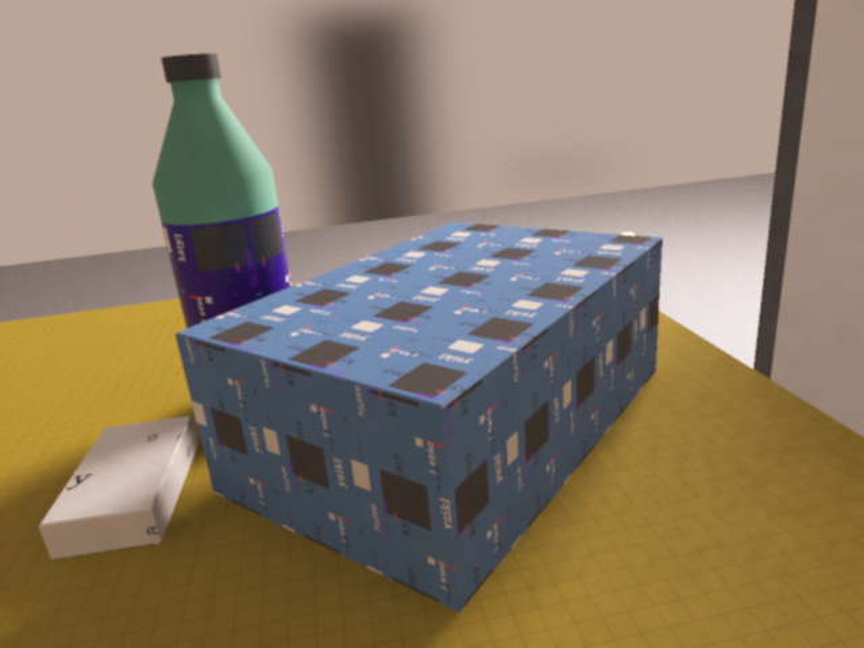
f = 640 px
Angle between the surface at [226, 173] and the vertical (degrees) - 26 deg
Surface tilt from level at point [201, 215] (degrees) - 90 deg
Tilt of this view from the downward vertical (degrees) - 69 deg
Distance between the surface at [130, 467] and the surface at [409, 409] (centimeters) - 18.7 cm
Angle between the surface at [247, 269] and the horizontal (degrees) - 90 deg
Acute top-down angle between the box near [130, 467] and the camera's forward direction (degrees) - 6 deg
